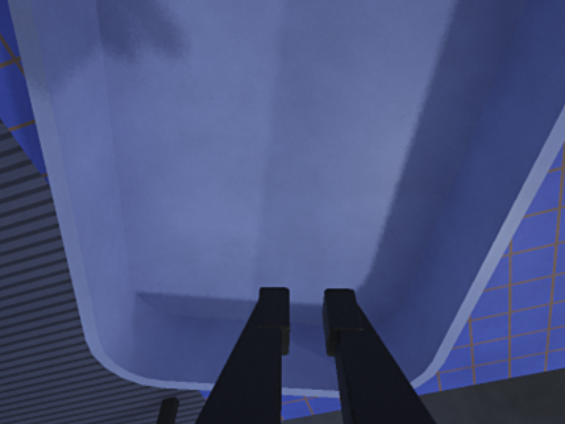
Input: what is distance between the surface at (357, 238) and the bin at pixel (298, 133)
Options: 10 mm | 88 mm | 43 mm | 21 mm
Output: 88 mm
Input: Is the surface at (69, 37) nearer the camera than the surface at (161, 117) is?
Options: No | Yes
Output: Yes
Input: Which of the surface at (422, 319) and the bin at pixel (298, 133) is at the front, depth-wise?
Options: the surface at (422, 319) | the bin at pixel (298, 133)
Output: the bin at pixel (298, 133)
Input: Which sits in front relative to the camera, the surface at (181, 407) or the surface at (357, 238)?
Options: the surface at (357, 238) | the surface at (181, 407)
Output: the surface at (357, 238)
Input: Is it the surface at (106, 108) or the surface at (258, 204) that's farther from the camera?
Options: the surface at (106, 108) | the surface at (258, 204)
Output: the surface at (258, 204)
